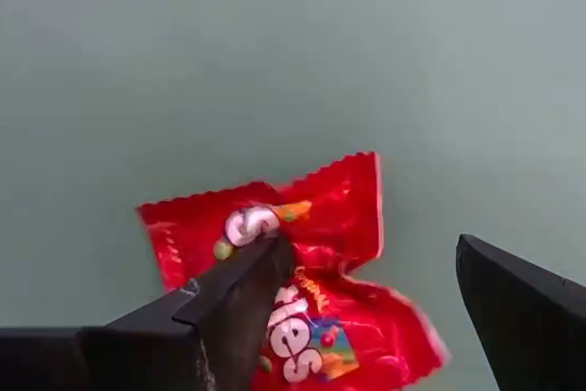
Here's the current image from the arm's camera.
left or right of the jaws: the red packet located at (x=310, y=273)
left
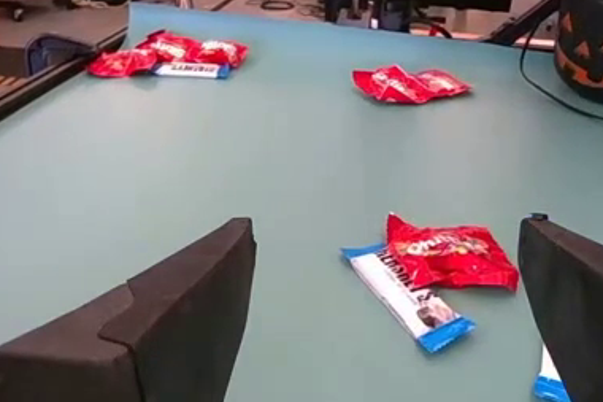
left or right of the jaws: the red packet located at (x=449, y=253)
right
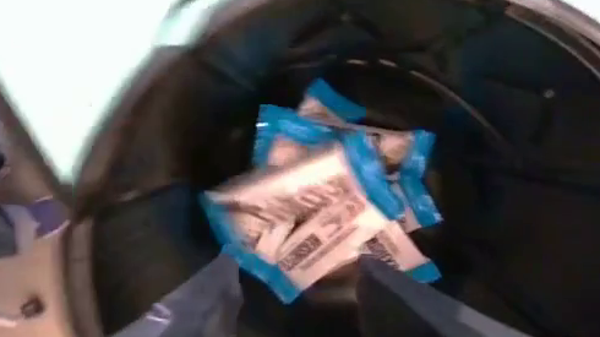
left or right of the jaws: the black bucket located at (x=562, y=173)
right
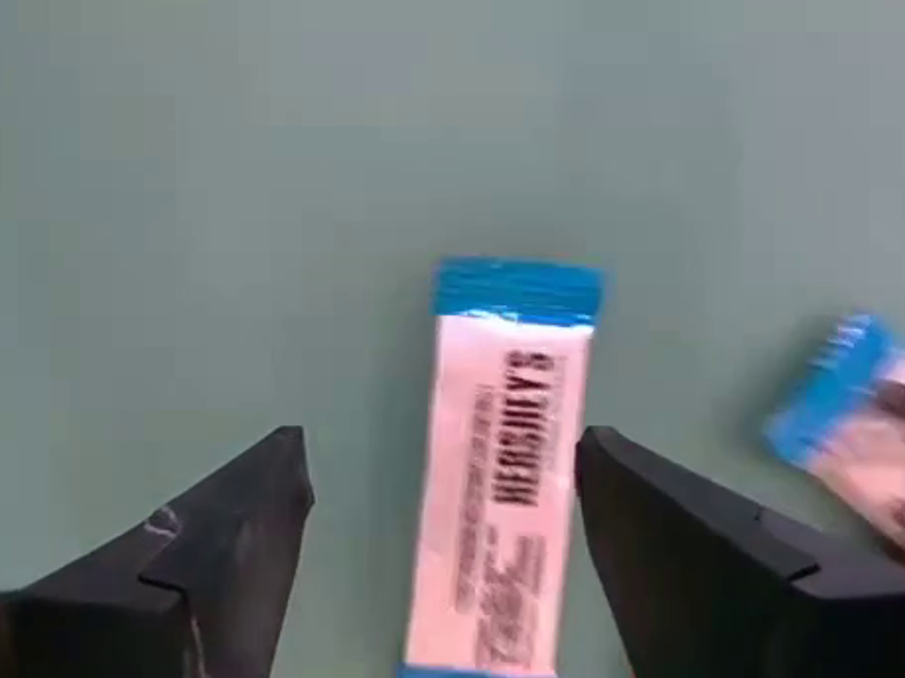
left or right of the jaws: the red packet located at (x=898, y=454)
right
